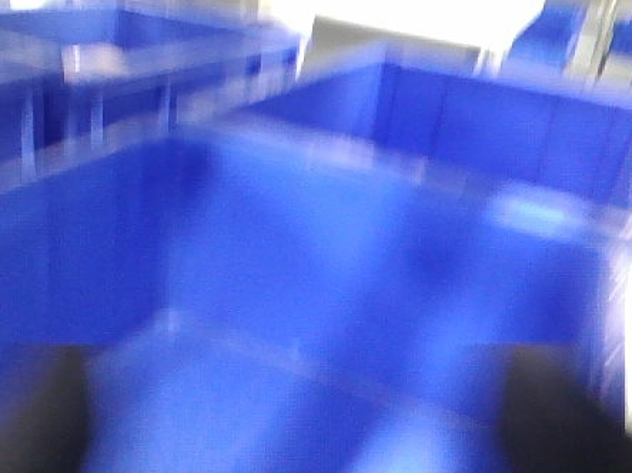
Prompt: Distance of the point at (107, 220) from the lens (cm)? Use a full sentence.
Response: The point at (107, 220) appears at a camera distance of 44.7 cm.

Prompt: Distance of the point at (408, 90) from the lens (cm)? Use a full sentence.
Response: The point at (408, 90) appears at a camera distance of 86.9 cm.

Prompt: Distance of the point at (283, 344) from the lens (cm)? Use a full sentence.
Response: The point at (283, 344) appears at a camera distance of 52.1 cm.

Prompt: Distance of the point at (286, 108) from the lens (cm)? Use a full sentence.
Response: The point at (286, 108) appears at a camera distance of 65.5 cm.

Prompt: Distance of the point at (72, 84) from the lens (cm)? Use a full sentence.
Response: The point at (72, 84) appears at a camera distance of 55.1 cm.

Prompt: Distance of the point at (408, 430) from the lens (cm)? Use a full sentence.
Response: The point at (408, 430) appears at a camera distance of 46.3 cm.

